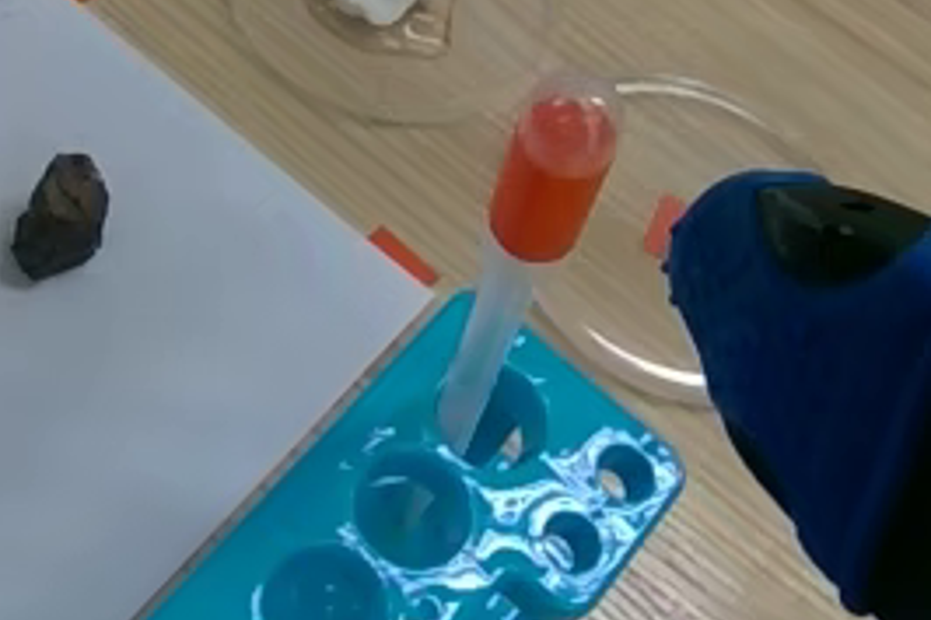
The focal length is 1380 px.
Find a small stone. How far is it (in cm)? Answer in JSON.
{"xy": [61, 218], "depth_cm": 30.3}
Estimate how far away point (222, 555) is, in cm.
27.1
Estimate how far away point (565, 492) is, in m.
0.29
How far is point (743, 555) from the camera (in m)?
0.30
